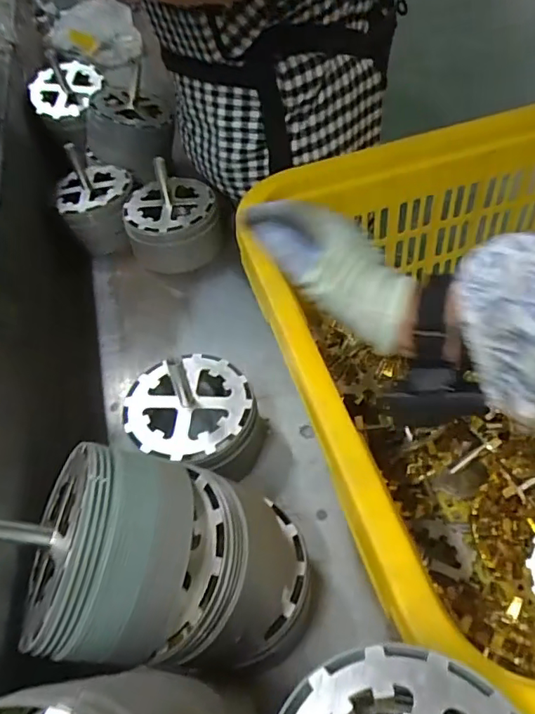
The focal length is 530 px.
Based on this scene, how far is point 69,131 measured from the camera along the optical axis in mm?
884

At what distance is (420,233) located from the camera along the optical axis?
75.5 cm

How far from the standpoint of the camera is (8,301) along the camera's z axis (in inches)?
21.83

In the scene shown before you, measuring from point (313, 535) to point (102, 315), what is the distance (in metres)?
0.424

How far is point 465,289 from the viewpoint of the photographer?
1.149ft

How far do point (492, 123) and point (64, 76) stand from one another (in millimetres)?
699

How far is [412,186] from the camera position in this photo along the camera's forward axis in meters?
0.686

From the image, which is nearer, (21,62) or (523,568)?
(523,568)

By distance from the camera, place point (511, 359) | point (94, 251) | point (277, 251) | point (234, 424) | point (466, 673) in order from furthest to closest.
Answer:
point (94, 251)
point (234, 424)
point (277, 251)
point (511, 359)
point (466, 673)

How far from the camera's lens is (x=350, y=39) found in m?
0.687

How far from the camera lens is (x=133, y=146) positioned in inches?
32.66

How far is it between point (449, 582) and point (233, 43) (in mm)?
730

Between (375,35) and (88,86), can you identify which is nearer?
(375,35)

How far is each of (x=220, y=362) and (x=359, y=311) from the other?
8.79 inches

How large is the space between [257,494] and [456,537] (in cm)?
34.5

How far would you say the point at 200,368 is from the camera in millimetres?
555

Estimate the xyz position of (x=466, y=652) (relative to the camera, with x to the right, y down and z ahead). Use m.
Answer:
(0.117, 0.174, 0.312)

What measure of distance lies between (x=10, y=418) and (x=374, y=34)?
65.6 cm

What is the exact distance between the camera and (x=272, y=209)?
0.395 m

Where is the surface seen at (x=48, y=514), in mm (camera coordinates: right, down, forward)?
(-158, 114, 382)

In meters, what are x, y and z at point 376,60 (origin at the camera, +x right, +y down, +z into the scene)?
(0.149, -0.405, 0.724)

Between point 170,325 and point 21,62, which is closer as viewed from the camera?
point 170,325

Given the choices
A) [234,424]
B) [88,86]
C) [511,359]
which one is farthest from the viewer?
[88,86]
